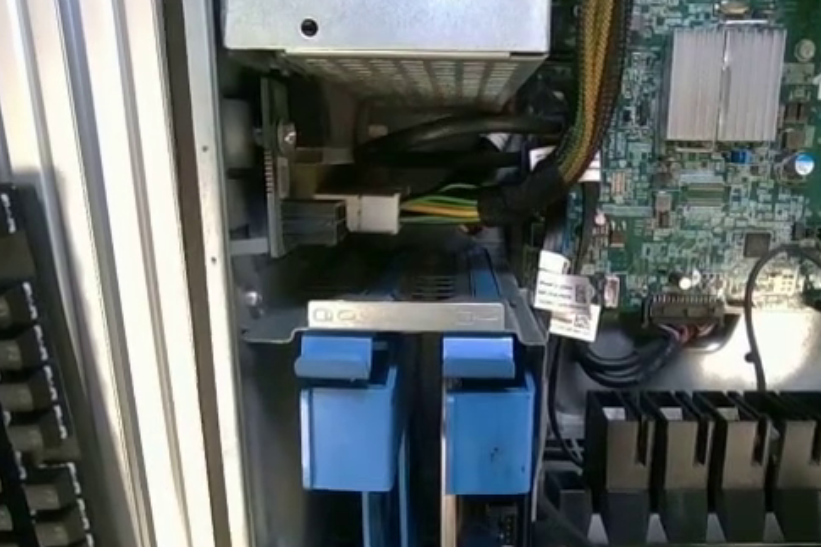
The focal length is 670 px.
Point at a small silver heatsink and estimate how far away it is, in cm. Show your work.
Position in the image: (725, 73)
Edges: (724, 27), (724, 141)
Size in pixels = 141 − 27 = 114 px
True size ≈ 4.3 cm
Depth = focal length × true size / size in pixels = 670 × 4.3 / 114 = 25.3 cm
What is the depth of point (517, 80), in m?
0.163
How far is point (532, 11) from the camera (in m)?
0.126
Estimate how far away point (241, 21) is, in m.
0.127
